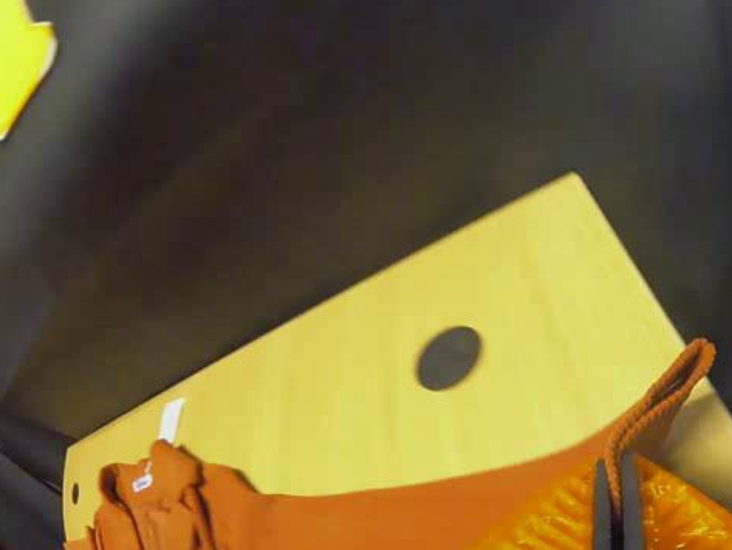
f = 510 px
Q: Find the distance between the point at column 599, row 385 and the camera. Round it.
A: 22 cm.
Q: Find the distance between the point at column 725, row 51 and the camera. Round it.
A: 28 cm.
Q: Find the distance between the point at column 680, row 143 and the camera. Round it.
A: 33 cm.
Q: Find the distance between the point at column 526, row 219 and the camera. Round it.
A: 37 cm.
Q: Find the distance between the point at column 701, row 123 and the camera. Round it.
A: 32 cm.
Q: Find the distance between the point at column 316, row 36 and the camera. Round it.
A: 35 cm.
